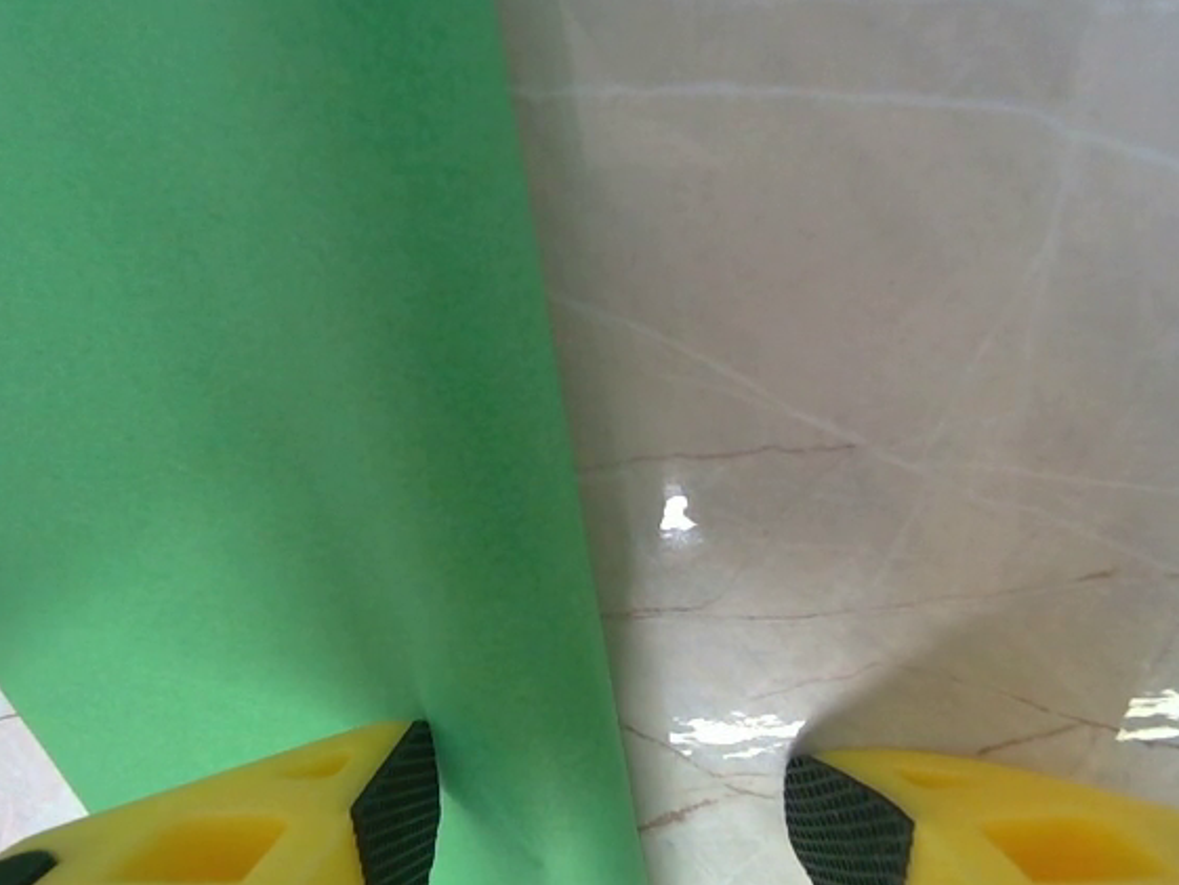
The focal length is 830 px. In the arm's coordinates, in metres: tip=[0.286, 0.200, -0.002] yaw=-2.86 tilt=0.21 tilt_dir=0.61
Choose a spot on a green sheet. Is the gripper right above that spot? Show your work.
Green sheet: pixel (265, 495)
Going straight down, the gripper lands at: (631, 761)
Offset right in the image ≈ -0.034 m
Offset up in the image ≈ 0.034 m
Image right, in the arm's axes = (cos(yaw), sin(yaw)) = (cos(-2.86), sin(-2.86)) = (-0.961, -0.278)
Image up, in the arm's axes = (-sin(yaw), cos(yaw)) = (0.278, -0.961)
Move = offset right · image right + offset up · image up = -0.034 · (-0.961, -0.278) + 0.034 · (0.278, -0.961) = (0.042, -0.023) m
New position = tip + move = (0.286, 0.200) + (0.042, -0.023) = (0.328, 0.177) m
Distance to move = √(0.042² + (-0.023)²) = 0.048 m
Lined up (within 0.02 m)? 0.048 ≥ 0.02, so no
